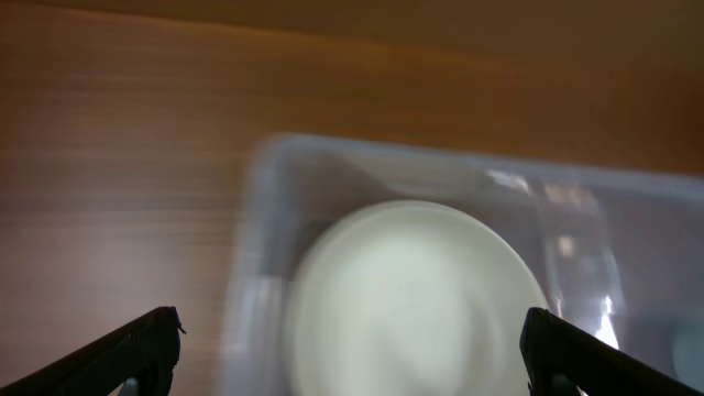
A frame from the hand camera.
In the gripper's forward direction, the gap from the tips to the container at (600,226) measures 27.7 cm.
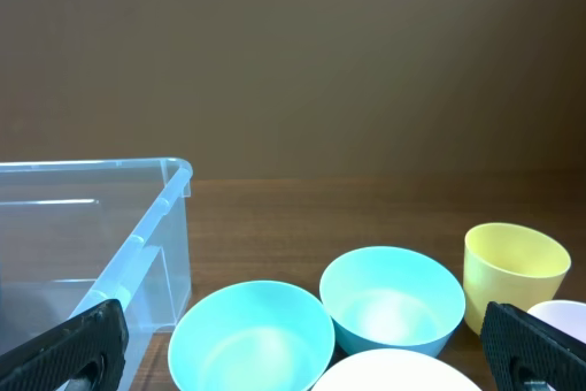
In the gripper's forward direction, the gap from the tips to the yellow cup at (517,260) measures 20.7 cm.
